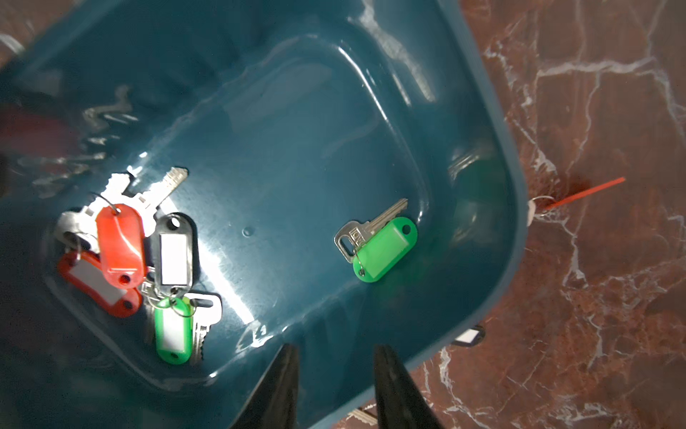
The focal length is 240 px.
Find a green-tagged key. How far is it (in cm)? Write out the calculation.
Pixel: (172, 325)
Edges: (155, 330), (192, 330)
Size in the image = 192 - 155 = 37 px
Physical size ≈ 2.3 cm
Distance = focal length · physical size / size in the image = 240 · 2.3 / 37 = 14.9 cm
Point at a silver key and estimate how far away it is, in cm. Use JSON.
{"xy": [356, 231], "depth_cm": 15.6}
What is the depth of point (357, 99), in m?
0.141
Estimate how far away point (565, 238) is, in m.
0.181
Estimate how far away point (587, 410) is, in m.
0.224
